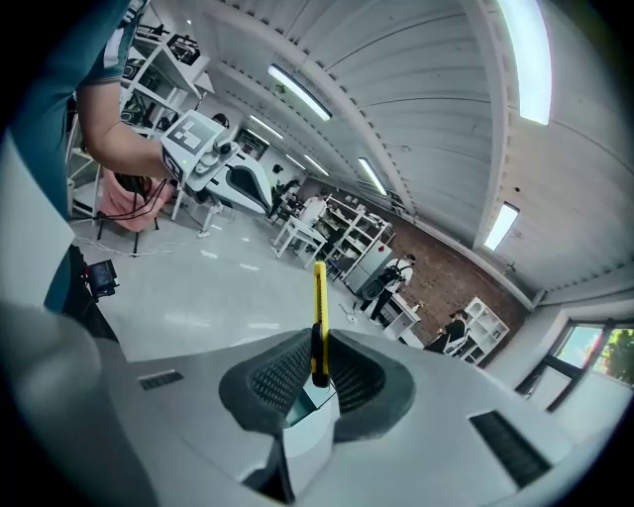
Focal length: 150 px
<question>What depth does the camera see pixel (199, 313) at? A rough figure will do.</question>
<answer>Somewhere near 1.2 m.</answer>
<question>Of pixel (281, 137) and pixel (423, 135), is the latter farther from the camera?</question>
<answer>Nope</answer>
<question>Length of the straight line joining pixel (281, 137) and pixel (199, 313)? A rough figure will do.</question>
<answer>Roughly 6.0 m in a straight line.</answer>
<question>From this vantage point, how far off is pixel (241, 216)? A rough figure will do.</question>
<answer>Depth: 4.0 m.</answer>
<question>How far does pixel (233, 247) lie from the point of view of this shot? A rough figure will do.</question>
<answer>Looks like 2.6 m.</answer>
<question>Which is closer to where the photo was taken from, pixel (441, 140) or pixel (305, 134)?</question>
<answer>That's pixel (441, 140).</answer>
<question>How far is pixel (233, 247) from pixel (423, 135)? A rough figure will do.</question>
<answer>Roughly 3.7 m.</answer>
